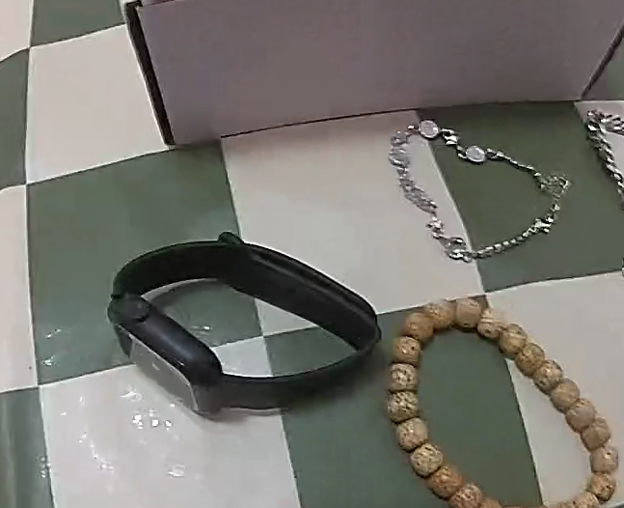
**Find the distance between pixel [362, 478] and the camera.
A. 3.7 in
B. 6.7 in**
B. 6.7 in

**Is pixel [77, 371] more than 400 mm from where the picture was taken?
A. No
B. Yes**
A. No

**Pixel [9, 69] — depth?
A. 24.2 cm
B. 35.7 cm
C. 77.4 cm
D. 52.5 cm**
A. 24.2 cm

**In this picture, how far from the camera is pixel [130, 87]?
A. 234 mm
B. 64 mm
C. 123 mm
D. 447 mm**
A. 234 mm

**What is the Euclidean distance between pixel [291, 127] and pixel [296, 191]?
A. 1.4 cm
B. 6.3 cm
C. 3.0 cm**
C. 3.0 cm

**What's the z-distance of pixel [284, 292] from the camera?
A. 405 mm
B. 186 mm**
B. 186 mm

